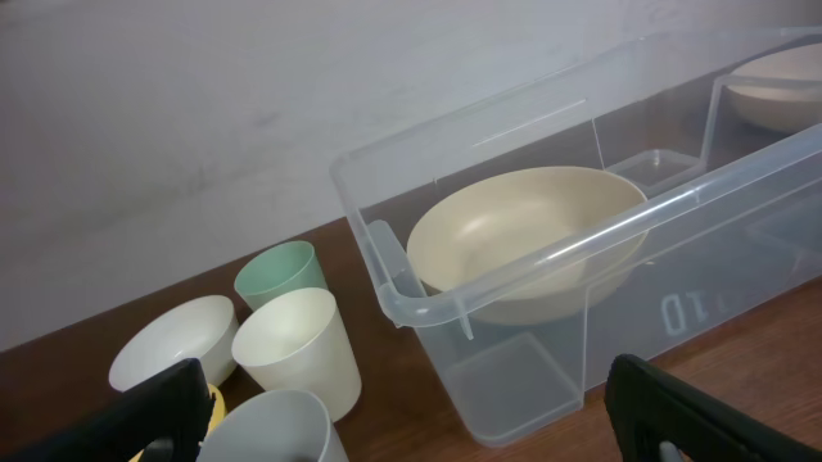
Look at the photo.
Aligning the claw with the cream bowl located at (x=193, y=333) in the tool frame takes 9.2 inches to the left and 8.6 inches down.
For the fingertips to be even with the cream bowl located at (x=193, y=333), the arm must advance 10.9 inches.
